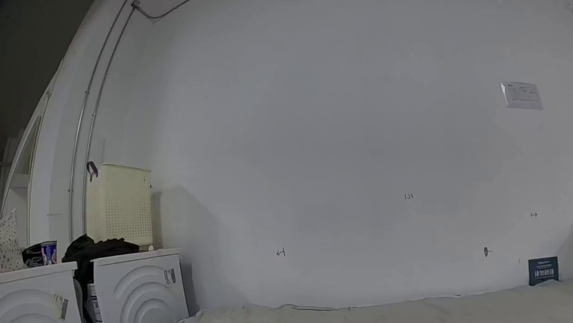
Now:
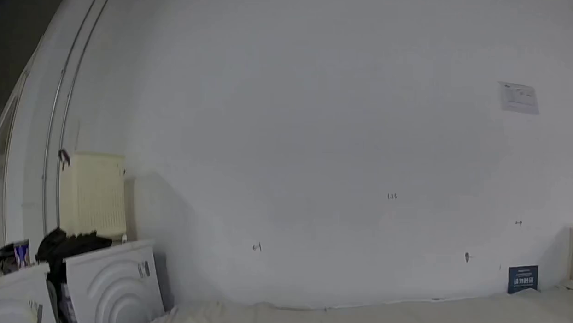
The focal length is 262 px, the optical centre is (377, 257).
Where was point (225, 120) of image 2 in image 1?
[246, 135]
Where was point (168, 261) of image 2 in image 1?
[194, 270]
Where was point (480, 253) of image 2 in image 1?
[496, 247]
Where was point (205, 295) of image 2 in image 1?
[230, 302]
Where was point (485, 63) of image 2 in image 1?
[487, 66]
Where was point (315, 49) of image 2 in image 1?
[327, 65]
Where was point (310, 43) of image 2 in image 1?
[322, 59]
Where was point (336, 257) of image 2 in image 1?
[358, 258]
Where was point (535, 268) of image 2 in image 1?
[554, 259]
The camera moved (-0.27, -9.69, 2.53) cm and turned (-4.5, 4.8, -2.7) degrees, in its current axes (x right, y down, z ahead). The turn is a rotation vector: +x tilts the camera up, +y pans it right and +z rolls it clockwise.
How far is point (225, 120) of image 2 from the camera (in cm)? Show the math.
Same point in image 1: (246, 135)
Lens distortion: too large to triangulate
Estimated depth ≈ 106.1 cm
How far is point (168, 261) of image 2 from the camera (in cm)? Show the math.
Same point in image 1: (194, 270)
Lens distortion: too large to triangulate
Estimated depth ≈ 118.4 cm
